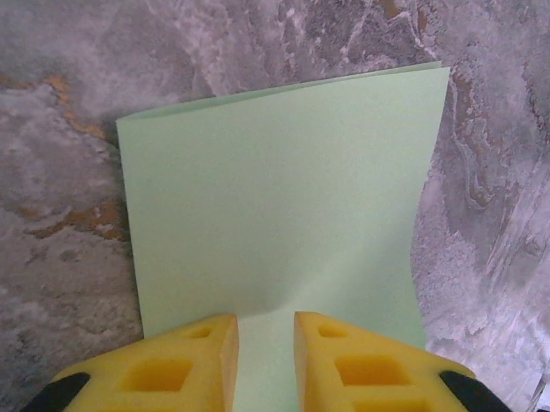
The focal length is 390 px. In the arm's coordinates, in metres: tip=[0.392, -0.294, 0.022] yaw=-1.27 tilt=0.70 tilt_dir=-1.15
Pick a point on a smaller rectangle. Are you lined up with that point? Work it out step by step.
Smaller rectangle: at (281, 216)
Where the gripper would land if it went straight down: (253, 327)
Gap right in the image ≈ 0.008 m
Gap up in the image ≈ 0.028 m
Image right, in the arm's axes = (cos(yaw), sin(yaw)) = (cos(-1.27), sin(-1.27)) = (0.296, -0.955)
Image up, in the arm's axes = (-sin(yaw), cos(yaw)) = (0.955, 0.296)
Move = gap right × image right + gap up × image up = 0.008 × (0.296, -0.955) + 0.028 × (0.955, 0.296) = (0.029, 0.001) m
Goal = tip + move = (0.392, -0.294) + (0.029, 0.001) = (0.421, -0.293) m
Length of the move = √(0.029² + 0.001²) = 0.029 m
Lined up (within 0.02 m)? 0.029 ≥ 0.02, so no
